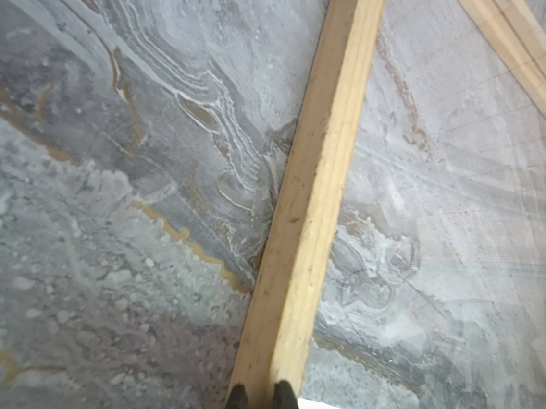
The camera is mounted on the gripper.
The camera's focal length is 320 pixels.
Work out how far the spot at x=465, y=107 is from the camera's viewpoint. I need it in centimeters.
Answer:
Approximately 21.5 centimeters.
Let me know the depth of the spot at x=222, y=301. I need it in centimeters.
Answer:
Approximately 10.9 centimeters.
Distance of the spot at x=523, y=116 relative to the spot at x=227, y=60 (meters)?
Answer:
Approximately 0.260 meters.
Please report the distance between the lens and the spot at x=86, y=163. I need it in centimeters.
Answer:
Approximately 9.0 centimeters.
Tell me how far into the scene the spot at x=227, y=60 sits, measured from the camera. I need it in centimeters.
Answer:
Approximately 11.8 centimeters.
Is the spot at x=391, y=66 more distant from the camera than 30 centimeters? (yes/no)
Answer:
No.
